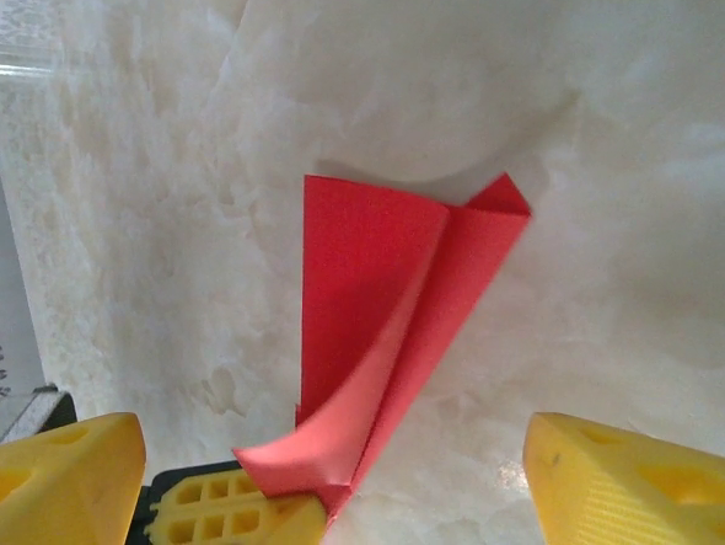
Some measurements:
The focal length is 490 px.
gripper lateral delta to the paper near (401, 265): right 22 millimeters
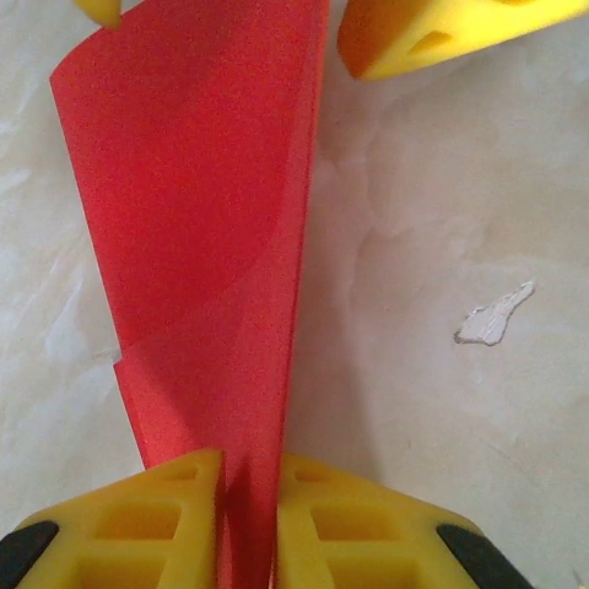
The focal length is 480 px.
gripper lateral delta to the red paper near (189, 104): left 16 millimeters
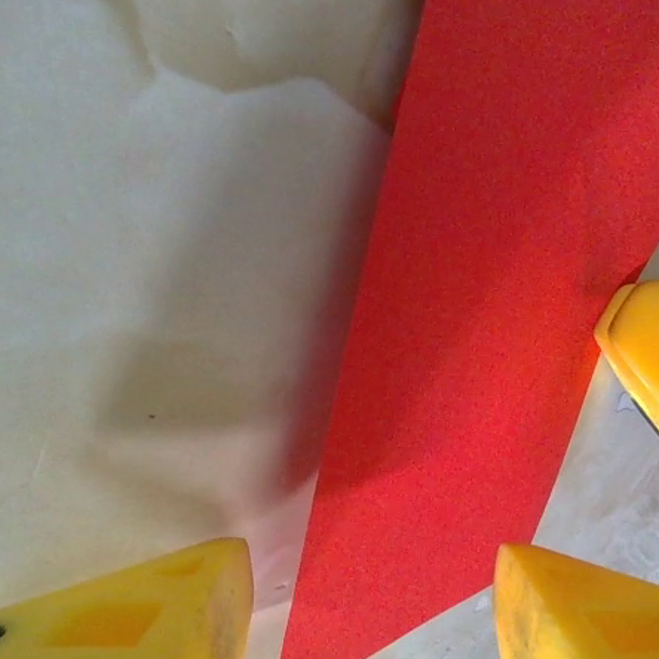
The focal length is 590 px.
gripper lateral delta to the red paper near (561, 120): right 31 millimeters
